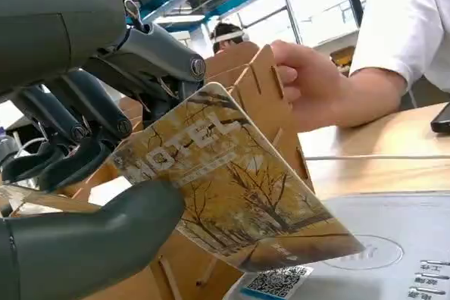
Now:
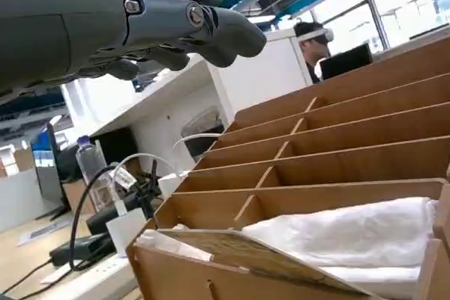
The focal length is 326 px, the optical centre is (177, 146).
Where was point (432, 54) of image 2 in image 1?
[232, 56]
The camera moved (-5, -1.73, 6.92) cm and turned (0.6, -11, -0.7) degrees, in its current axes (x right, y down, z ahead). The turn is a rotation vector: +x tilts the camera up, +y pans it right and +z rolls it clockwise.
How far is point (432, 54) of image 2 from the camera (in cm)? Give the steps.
Same point in image 1: (232, 56)
Lens distortion: too large to triangulate
Depth ≈ 18.1 cm
